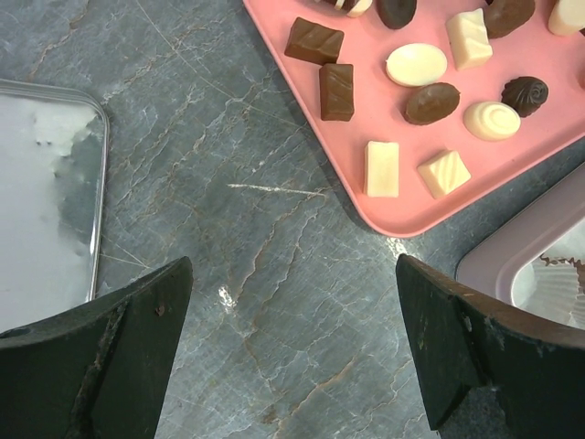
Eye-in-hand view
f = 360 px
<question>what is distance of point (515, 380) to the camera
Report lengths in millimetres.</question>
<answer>69 millimetres</answer>
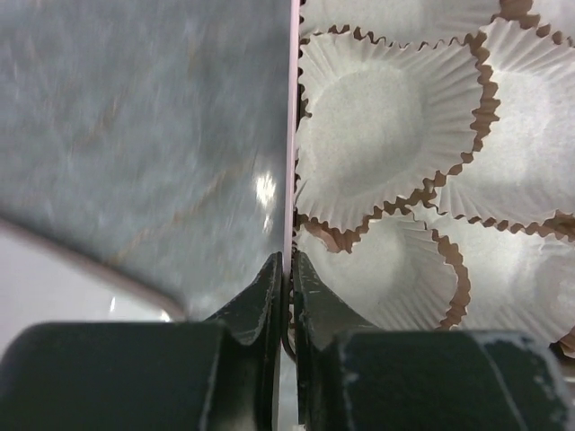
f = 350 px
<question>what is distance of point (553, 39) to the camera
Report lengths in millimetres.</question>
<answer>134 millimetres</answer>
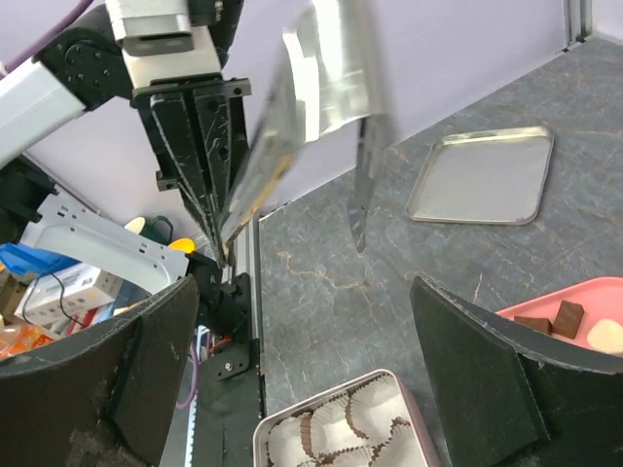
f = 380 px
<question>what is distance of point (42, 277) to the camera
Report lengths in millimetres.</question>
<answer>936 millimetres</answer>
